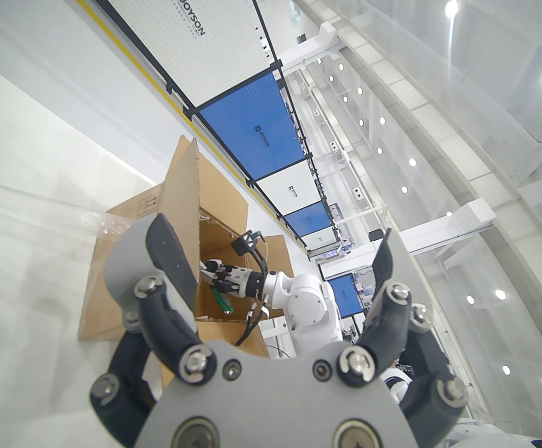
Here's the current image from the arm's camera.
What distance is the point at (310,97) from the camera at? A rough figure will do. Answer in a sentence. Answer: The point at (310,97) has a depth from the camera of 7.3m.
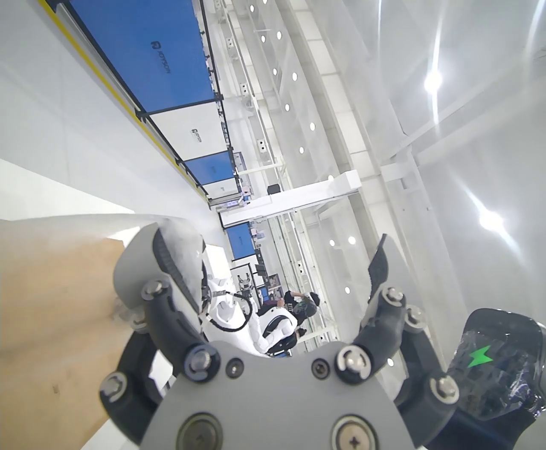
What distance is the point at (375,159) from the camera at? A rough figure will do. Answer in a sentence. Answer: The point at (375,159) has a depth from the camera of 5.2m.
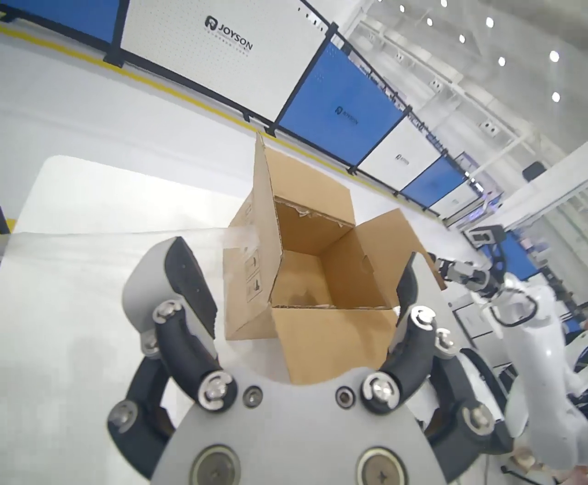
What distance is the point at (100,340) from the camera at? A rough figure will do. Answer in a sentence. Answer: The point at (100,340) has a depth from the camera of 0.3m.
